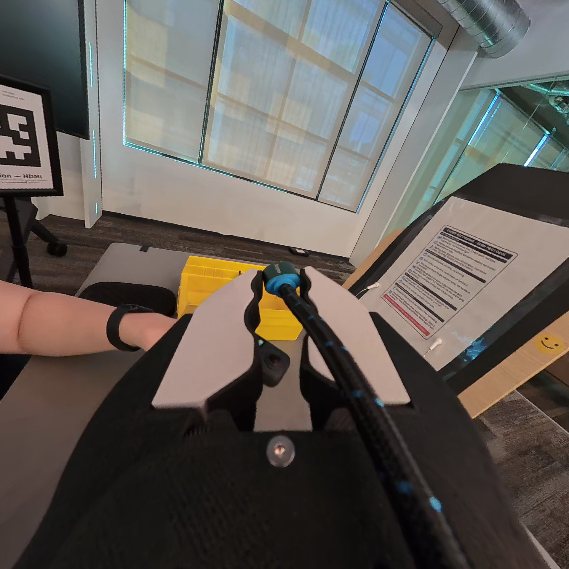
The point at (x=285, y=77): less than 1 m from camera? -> No.
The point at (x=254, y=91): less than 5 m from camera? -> Yes.
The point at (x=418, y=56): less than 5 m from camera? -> Yes.
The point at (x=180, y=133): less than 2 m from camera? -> No.
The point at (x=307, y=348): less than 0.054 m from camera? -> No.
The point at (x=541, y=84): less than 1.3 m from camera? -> No.
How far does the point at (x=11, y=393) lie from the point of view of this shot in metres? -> 0.33 m.
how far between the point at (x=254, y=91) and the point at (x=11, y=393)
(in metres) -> 3.05 m.
